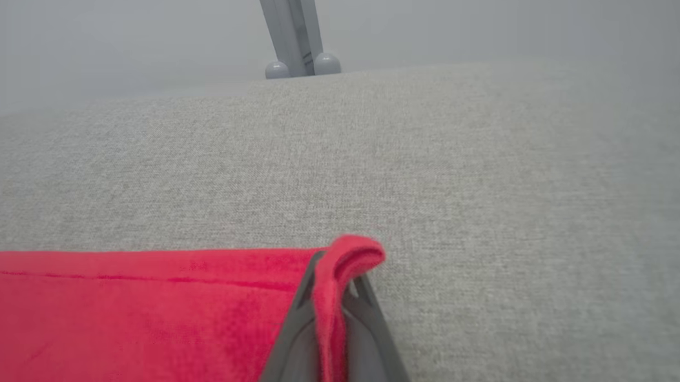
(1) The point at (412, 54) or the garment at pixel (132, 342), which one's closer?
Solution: The garment at pixel (132, 342).
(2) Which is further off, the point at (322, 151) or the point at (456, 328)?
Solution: The point at (322, 151).
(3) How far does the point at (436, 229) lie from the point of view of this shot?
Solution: About 114 millimeters.
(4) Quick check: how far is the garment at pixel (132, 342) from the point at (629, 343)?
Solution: About 143 millimeters.
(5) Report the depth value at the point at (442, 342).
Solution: About 86 millimeters.
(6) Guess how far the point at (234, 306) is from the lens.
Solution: About 96 millimeters.
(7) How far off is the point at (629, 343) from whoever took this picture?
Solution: About 82 millimeters.
